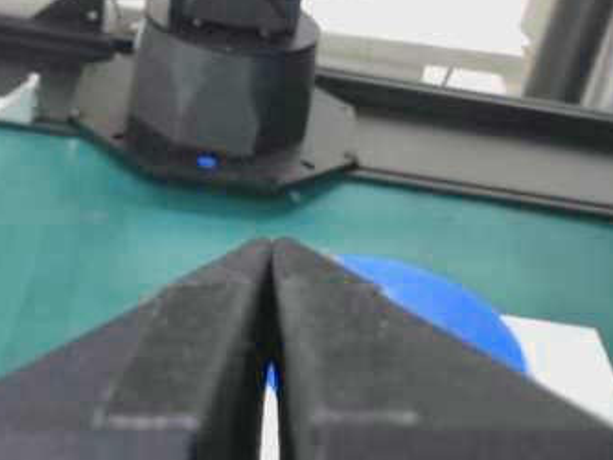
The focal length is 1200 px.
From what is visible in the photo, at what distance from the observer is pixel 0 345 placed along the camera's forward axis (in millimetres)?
609

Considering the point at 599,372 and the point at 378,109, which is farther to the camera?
the point at 378,109

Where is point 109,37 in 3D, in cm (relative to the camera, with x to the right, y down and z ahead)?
(-15.4, -15.1, 93.4)

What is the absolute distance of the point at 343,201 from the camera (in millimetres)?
807

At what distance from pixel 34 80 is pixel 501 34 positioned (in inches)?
21.51

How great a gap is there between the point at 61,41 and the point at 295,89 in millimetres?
246

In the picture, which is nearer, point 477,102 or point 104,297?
point 104,297

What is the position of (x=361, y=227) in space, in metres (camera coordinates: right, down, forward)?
(0.036, -0.002, 0.781)

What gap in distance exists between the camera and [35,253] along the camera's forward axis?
0.688 m

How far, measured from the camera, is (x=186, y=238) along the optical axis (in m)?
0.731

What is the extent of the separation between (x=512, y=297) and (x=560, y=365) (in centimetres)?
7.2

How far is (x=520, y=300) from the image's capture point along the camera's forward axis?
0.738m

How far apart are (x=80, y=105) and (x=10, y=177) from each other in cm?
8.7

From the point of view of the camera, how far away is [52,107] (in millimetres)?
850

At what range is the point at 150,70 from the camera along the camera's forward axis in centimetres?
76.8

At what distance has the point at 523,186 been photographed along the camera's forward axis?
2.865 ft

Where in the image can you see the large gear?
[442,308]
